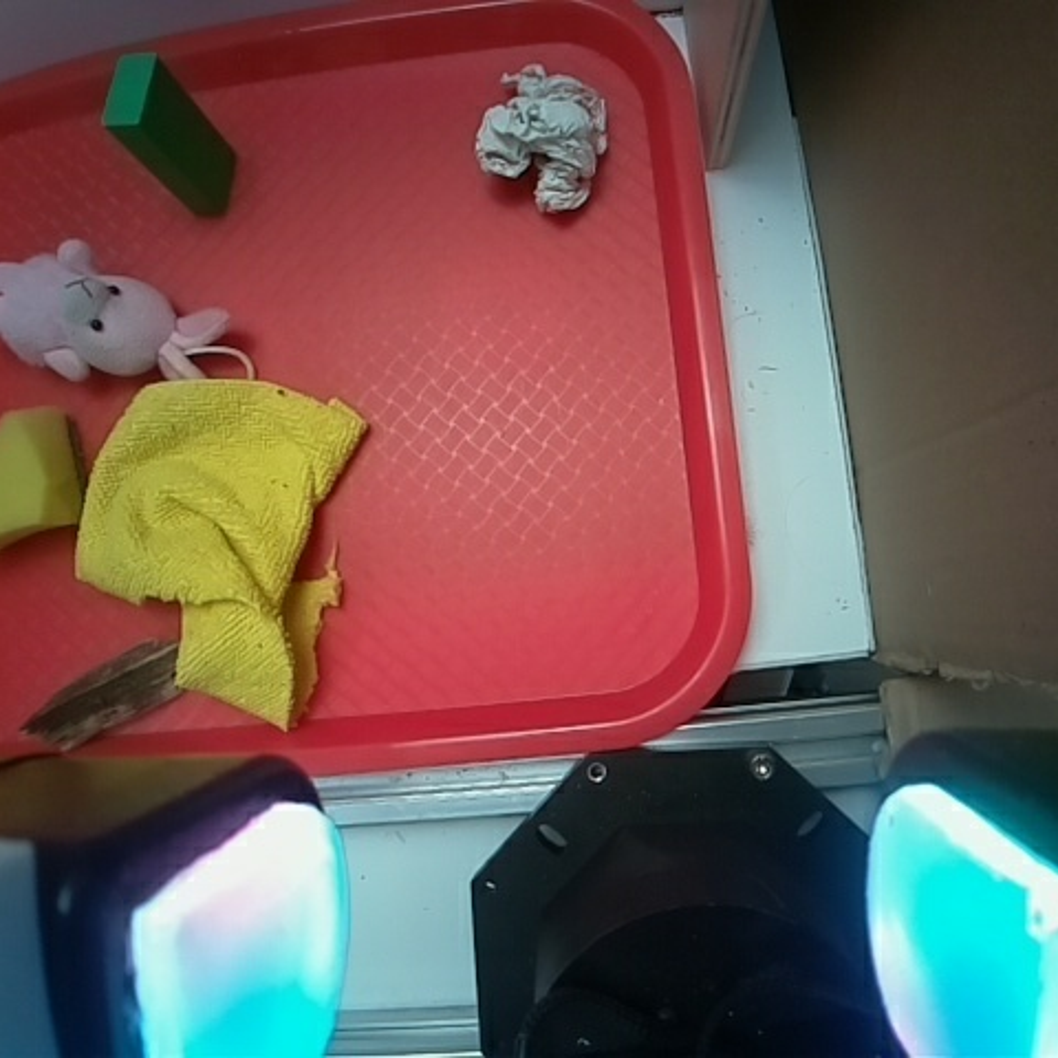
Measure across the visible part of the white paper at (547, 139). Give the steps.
True span ≈ 4.9 cm
Edge pixels: (488, 110), (597, 164)
Apparent span = √((597 − 488)² + (164 − 110)²) = 122 px
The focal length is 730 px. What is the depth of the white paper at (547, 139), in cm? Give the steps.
Depth = focal length × true span / apparent span = 730 × 4.9 / 122 = 29.3 cm
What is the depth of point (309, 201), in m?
0.313
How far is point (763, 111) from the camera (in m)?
0.307
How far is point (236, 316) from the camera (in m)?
0.311
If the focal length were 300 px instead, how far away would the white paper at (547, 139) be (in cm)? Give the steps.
Depth = focal length × true span / apparent span = 300 × 4.9 / 122 = 12.0 cm
